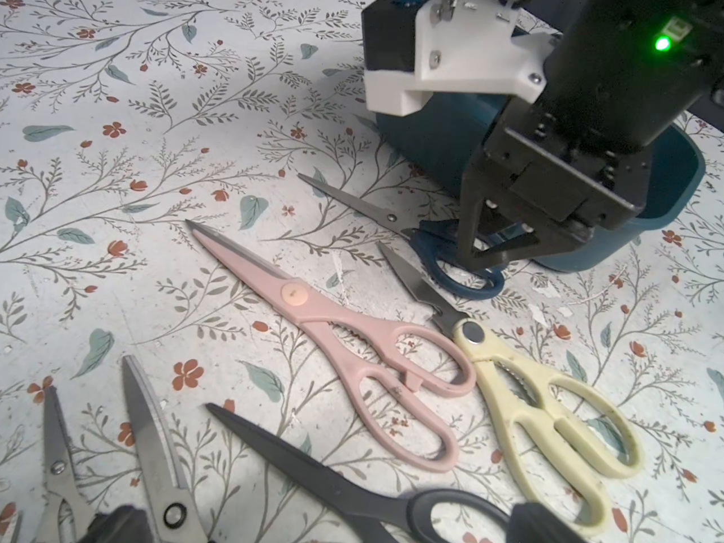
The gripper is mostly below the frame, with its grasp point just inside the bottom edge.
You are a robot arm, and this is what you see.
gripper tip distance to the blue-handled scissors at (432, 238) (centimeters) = 22.1
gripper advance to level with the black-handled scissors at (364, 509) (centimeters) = 5.9
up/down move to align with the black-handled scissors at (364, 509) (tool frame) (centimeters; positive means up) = -7.4
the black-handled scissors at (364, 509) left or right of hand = right
